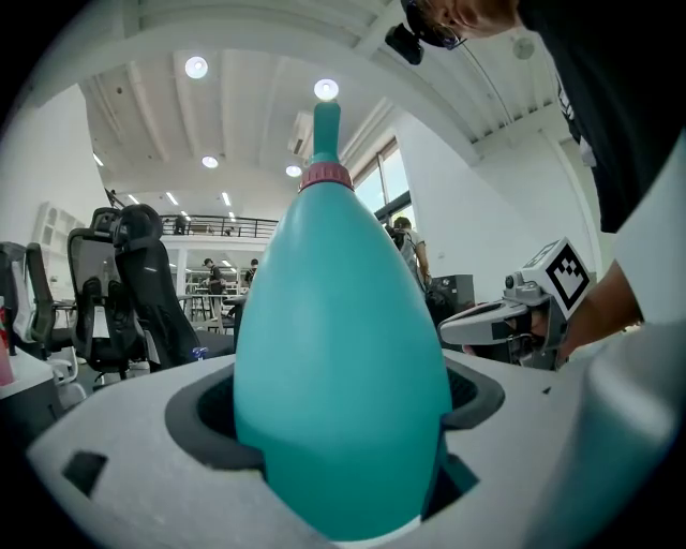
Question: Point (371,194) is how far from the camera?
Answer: 4.3 m

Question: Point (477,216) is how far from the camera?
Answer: 1.7 m

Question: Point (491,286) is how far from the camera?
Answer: 1.6 m

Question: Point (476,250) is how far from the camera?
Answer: 1.8 m

